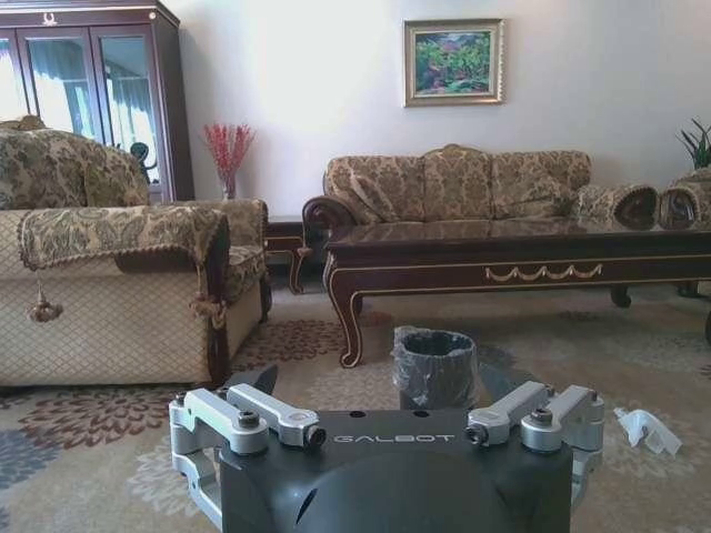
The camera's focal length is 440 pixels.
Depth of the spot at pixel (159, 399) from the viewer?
The depth is 1.53 metres.
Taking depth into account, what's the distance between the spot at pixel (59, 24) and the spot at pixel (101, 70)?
Just about 0.38 metres.
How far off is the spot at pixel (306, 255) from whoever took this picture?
Looks like 2.89 metres.
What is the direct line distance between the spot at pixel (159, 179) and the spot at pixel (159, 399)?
Estimated: 2.25 metres.
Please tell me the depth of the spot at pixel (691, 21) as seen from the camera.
Roughly 3.39 metres from the viewpoint.
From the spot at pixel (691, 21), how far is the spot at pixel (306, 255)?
Close to 3.51 metres.
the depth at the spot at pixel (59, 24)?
Roughly 3.02 metres.
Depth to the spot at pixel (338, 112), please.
The camera is 3.54 metres from the spot at pixel (338, 112).
